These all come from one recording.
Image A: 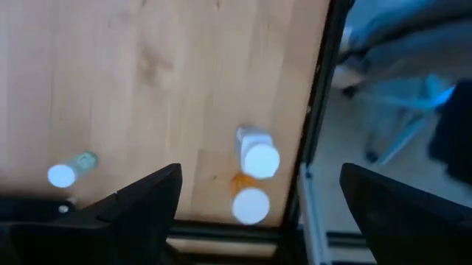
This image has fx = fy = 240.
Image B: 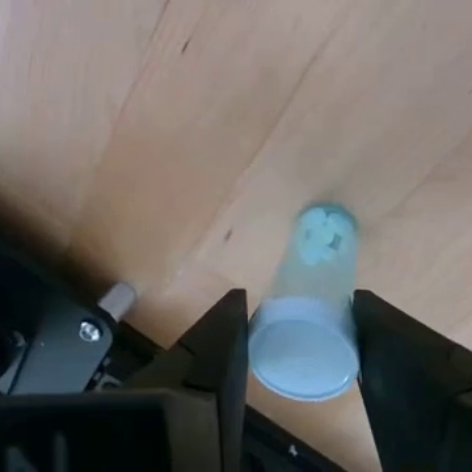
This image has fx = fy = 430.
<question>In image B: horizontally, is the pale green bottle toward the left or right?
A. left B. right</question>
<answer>B</answer>
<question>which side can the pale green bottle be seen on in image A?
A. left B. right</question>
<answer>A</answer>
